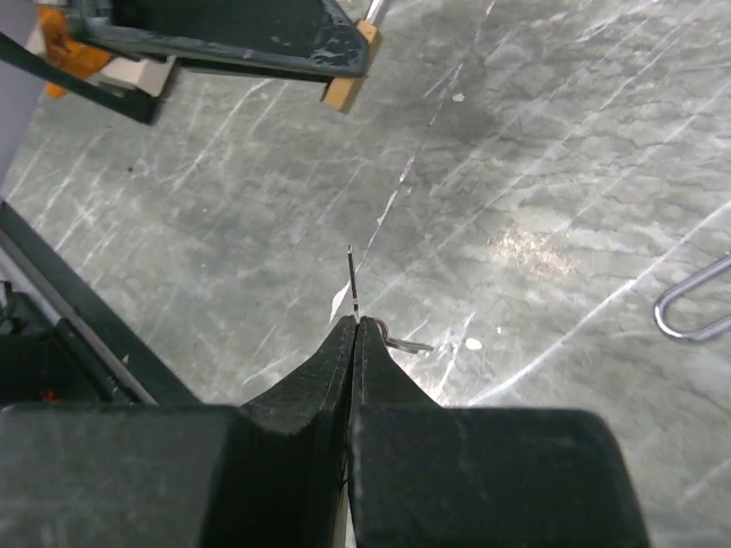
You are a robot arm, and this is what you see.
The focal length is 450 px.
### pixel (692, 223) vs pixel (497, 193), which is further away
pixel (497, 193)

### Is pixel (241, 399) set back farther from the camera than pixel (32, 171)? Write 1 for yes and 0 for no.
0

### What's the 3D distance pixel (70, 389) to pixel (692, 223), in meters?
approx. 0.457 meters

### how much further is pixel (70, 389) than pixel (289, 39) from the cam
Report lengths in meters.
approx. 0.233 meters

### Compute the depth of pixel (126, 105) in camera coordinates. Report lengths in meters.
approx. 0.390 meters

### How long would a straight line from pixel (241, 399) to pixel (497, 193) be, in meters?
approx. 0.209 meters

